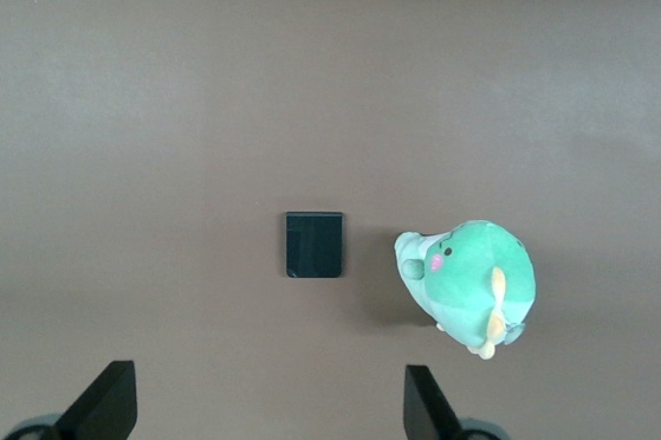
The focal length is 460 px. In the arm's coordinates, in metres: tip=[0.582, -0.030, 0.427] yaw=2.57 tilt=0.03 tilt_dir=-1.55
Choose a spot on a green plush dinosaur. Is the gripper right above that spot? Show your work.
Green plush dinosaur: pixel (471, 282)
Spot straight below the gripper: (299, 226)
Error right in the image ≈ 0.162 m
Error up in the image ≈ -0.032 m
Image right, in the arm's axes = (cos(yaw), sin(yaw)) = (cos(2.57), sin(2.57)) = (-0.841, 0.541)
Image up, in the arm's axes = (-sin(yaw), cos(yaw)) = (-0.541, -0.841)
Move = error right * image right + error up * image up = 0.162 * (-0.841, 0.541) + (-0.032) * (-0.541, -0.841) = (-0.119, 0.115) m
New position = tip + move = (0.582, -0.030) + (-0.119, 0.115) = (0.463, 0.085) m
Distance to move = sqrt((-0.119)^2 + 0.115^2) = 0.165 m
Lined up (within 0.02 m)? 0.165 >= 0.02, so no
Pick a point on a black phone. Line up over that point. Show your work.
Black phone: pixel (315, 243)
Spot straight below the gripper: (299, 226)
Error right in the image ≈ 0.020 m
Error up in the image ≈ -0.023 m
Image right, in the arm's axes = (cos(yaw), sin(yaw)) = (cos(2.57), sin(2.57)) = (-0.841, 0.541)
Image up, in the arm's axes = (-sin(yaw), cos(yaw)) = (-0.541, -0.841)
Move = error right * image right + error up * image up = 0.020 * (-0.841, 0.541) + (-0.023) * (-0.541, -0.841) = (-0.004, 0.030) m
New position = tip + move = (0.582, -0.030) + (-0.004, 0.030) = (0.578, 0.000) m
Distance to move = sqrt((-0.004)^2 + 0.030^2) = 0.030 m
Lined up before the move (within 0.02 m)? 0.030 >= 0.02, so no
